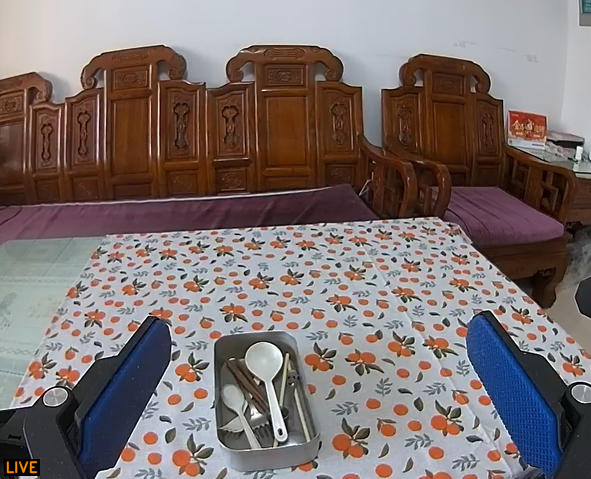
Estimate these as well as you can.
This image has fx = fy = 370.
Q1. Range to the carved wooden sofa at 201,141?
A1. 156.3 cm

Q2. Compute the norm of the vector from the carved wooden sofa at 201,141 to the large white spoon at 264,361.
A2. 125.4 cm

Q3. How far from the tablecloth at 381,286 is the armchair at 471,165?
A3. 128.5 cm

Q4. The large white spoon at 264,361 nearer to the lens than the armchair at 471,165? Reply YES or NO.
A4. YES

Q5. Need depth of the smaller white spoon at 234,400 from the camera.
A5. 48.1 cm

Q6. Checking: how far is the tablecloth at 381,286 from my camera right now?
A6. 76.6 cm

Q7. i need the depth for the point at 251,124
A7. 157.6 cm

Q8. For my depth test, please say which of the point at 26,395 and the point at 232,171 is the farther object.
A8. The point at 232,171

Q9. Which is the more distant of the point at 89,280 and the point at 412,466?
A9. The point at 89,280

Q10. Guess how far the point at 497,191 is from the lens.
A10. 163.8 cm

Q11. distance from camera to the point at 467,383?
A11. 50.6 cm

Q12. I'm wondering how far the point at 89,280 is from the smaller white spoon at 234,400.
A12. 50.0 cm

